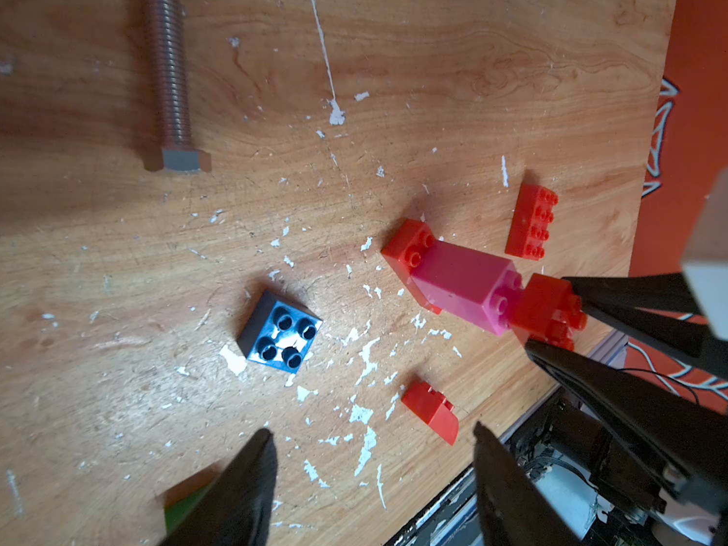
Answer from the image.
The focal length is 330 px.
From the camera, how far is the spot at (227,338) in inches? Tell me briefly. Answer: It's roughly 7.0 inches from the lens.
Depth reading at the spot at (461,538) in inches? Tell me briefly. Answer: About 15.8 inches from the camera.
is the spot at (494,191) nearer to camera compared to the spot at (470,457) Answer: yes
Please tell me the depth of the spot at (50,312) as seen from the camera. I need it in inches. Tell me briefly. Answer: Depth: 5.3 inches.
